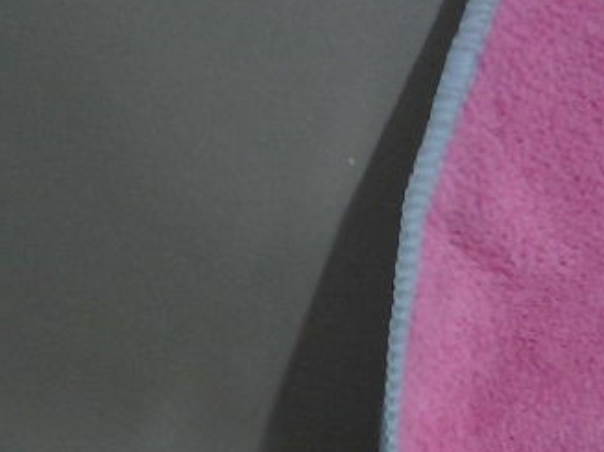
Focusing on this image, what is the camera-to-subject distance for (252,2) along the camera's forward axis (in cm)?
18.1

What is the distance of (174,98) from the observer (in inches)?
7.01

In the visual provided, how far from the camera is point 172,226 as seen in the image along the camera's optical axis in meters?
0.18

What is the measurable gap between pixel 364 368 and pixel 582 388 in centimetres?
5.1

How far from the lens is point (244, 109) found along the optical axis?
18.0 cm

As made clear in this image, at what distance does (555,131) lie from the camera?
192 mm

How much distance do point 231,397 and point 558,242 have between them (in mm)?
81

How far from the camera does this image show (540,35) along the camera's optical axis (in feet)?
0.63

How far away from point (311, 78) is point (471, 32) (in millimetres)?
37

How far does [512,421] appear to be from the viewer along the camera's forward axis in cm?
18.8

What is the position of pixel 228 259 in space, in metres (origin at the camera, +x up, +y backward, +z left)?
(-0.007, -0.179, 0.015)

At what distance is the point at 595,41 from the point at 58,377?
13.7cm

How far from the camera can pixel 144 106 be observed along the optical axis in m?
0.18

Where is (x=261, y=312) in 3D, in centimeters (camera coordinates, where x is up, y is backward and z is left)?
(-1.8, -18.1, 0.9)

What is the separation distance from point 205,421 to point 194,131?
6.0 cm

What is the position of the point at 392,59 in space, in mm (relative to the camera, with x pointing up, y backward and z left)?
(35, -186, -19)

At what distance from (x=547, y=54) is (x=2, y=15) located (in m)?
0.11

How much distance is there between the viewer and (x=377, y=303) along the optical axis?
0.18 meters
